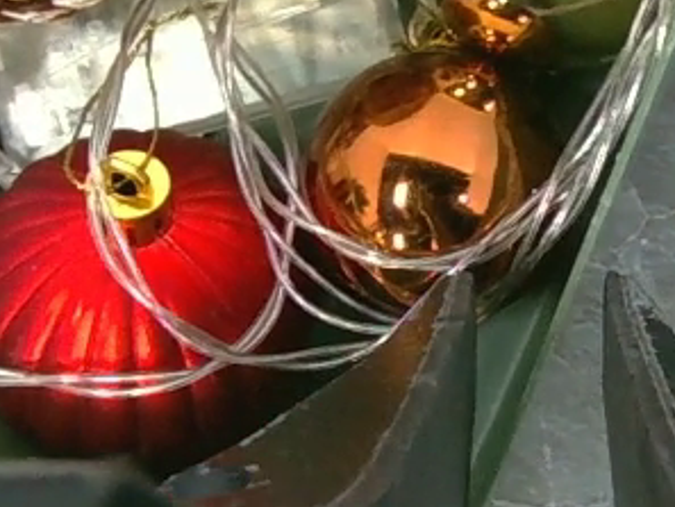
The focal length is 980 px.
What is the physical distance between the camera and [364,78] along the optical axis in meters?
0.16

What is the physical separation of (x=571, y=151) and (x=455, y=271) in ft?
0.09

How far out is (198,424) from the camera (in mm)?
163

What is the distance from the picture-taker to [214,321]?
6.25 inches

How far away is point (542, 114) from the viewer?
161 millimetres

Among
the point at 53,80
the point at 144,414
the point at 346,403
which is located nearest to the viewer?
the point at 346,403

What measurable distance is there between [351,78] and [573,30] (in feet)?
0.14

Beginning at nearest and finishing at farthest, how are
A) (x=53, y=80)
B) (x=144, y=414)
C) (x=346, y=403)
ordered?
(x=346, y=403)
(x=144, y=414)
(x=53, y=80)

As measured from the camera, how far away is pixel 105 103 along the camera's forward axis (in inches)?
6.42

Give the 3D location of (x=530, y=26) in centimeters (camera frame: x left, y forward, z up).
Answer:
(-3.0, 14.8, 3.5)

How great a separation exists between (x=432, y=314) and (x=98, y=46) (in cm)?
8.3

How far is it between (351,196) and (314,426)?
0.07 meters

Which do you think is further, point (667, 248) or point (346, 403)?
point (667, 248)

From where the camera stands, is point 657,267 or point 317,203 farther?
point 657,267

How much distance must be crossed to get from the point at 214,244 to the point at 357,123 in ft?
0.10

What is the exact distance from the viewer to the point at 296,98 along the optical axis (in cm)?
17.3

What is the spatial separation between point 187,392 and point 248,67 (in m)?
0.05

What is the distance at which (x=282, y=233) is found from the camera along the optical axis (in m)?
0.17

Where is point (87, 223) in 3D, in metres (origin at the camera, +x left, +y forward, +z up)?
(0.036, 0.156, 0.005)

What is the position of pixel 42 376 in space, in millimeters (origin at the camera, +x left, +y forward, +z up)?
(41, 155, -17)

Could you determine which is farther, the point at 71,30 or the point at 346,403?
the point at 71,30

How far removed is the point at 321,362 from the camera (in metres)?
0.17

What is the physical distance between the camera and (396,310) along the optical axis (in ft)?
0.55
